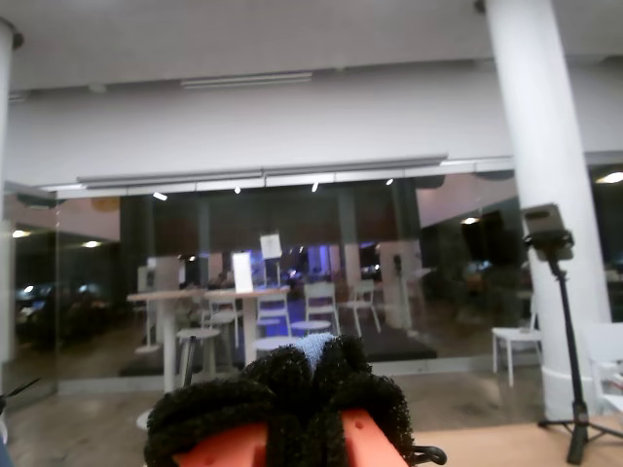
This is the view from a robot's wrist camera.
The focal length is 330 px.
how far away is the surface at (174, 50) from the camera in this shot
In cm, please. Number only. 295
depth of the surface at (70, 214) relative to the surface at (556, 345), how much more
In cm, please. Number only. 91
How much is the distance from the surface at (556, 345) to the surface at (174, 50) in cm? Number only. 401
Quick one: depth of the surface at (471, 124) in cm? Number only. 365
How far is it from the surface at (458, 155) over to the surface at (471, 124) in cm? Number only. 38
